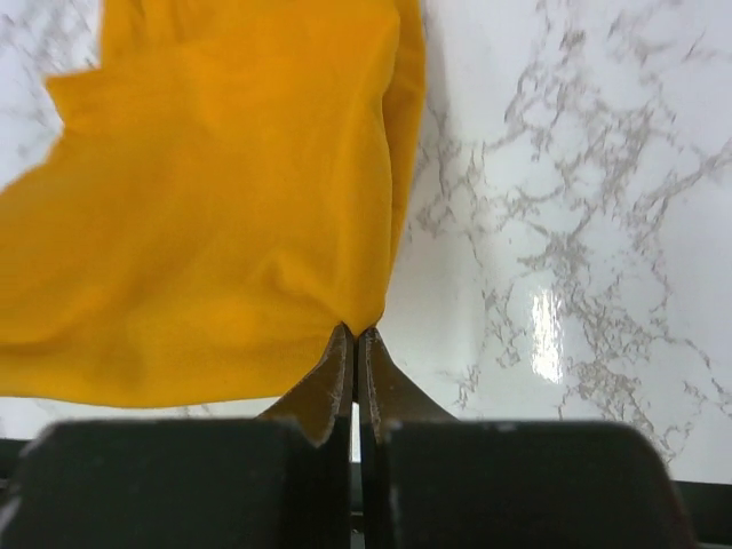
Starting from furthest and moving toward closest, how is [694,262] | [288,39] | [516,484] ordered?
[288,39] → [694,262] → [516,484]

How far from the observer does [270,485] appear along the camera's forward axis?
3.1cm

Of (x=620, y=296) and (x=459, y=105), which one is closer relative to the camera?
(x=620, y=296)

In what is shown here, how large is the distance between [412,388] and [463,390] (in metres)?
0.160

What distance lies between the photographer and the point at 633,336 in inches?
8.84

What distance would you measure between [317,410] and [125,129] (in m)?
0.265

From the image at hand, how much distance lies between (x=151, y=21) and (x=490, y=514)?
1.124 ft

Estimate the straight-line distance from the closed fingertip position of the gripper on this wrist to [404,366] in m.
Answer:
0.110

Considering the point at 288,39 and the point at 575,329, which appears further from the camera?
the point at 288,39

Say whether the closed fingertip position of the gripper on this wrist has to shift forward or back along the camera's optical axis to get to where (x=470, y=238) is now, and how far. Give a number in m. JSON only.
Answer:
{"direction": "forward", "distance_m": 0.095}

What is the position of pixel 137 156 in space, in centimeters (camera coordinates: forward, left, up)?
(27.3, 13.9, 7.3)

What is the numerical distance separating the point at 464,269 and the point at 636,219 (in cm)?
8.9

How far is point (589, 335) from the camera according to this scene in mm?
229

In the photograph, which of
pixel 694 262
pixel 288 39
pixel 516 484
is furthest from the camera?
pixel 288 39

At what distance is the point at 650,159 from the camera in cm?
22.4

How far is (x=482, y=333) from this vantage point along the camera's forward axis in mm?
242

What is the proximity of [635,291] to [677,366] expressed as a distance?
1.65 inches

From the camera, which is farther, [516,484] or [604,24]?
[604,24]

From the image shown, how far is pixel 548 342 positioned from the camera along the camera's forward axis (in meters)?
0.234

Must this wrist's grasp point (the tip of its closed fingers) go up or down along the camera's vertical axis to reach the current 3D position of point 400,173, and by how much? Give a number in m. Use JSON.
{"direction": "up", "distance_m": 0.073}

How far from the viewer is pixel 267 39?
0.258 meters

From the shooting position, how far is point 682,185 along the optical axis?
0.220 m

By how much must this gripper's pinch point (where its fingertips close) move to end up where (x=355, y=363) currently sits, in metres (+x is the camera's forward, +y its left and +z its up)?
(-0.035, 0.000, -0.002)

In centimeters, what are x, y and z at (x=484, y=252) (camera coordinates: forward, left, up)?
(24.2, -6.5, 1.3)

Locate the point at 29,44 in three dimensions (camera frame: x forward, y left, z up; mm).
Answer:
(319, 241, 167)

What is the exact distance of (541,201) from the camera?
23.6 centimetres

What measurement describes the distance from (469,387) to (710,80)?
19.5 centimetres
